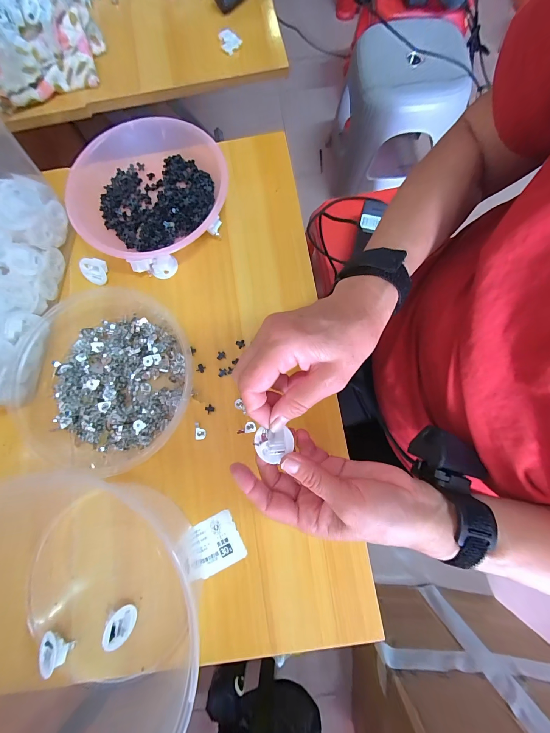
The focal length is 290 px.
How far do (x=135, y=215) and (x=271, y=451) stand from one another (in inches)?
13.46

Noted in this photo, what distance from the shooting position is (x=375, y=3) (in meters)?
0.754

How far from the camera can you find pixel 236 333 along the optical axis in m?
0.337

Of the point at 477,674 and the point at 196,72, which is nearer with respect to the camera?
the point at 477,674

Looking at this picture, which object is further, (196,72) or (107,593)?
(196,72)

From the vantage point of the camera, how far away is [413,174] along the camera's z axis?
273 mm

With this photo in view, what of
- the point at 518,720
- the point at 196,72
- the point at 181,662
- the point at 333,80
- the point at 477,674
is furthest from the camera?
the point at 333,80

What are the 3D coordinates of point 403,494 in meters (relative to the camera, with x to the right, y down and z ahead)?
(0.098, 0.098, 0.219)

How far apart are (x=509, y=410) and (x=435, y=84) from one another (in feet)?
2.709

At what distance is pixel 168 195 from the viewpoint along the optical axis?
14.55 inches

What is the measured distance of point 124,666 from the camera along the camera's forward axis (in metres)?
0.270

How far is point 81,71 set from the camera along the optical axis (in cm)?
40.5

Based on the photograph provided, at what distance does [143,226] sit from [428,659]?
815 mm

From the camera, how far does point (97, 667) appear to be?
0.271 meters

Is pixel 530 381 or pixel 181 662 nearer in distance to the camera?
pixel 530 381

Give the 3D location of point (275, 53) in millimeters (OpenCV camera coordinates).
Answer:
(1, -565, 518)

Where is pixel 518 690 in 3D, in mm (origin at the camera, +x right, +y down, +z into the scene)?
(368, 489, 434)

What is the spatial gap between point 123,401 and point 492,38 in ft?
6.083

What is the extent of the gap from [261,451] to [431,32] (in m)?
1.123

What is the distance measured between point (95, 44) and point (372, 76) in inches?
22.80

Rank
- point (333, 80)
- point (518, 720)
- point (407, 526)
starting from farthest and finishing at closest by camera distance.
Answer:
point (333, 80)
point (518, 720)
point (407, 526)

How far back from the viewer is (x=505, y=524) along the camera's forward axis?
0.226m

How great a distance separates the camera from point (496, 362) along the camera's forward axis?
9.08 inches
